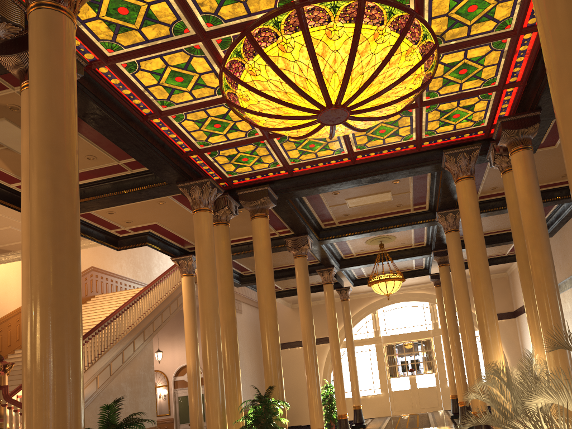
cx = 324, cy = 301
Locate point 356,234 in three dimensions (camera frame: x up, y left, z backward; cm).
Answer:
(182, -85, -1333)

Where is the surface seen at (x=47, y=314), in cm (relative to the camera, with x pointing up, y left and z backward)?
(-10, 203, -357)

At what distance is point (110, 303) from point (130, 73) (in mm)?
12549

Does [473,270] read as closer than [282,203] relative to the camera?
Yes

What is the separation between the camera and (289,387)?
1003 inches

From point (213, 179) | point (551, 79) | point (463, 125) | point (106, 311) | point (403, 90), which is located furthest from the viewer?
point (106, 311)

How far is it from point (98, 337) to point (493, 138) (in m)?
10.3

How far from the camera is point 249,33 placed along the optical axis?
5565mm

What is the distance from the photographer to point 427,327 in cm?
2442

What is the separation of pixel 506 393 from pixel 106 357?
9821mm

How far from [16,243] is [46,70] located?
31.8 feet

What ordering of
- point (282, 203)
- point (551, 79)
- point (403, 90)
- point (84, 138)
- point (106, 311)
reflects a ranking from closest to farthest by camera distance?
point (551, 79)
point (403, 90)
point (84, 138)
point (282, 203)
point (106, 311)

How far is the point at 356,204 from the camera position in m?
11.8

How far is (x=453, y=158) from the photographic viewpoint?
28.8 ft

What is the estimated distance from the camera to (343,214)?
12.4 meters

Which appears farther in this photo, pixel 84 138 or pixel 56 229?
pixel 84 138

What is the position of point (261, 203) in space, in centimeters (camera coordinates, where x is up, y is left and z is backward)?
(189, 125, -944)

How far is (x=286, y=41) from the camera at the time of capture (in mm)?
5556

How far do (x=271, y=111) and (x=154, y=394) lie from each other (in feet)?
35.1

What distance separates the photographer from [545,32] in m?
3.27

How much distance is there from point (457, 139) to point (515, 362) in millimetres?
17102

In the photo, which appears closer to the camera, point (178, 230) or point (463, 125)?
point (463, 125)

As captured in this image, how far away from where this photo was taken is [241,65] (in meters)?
5.96
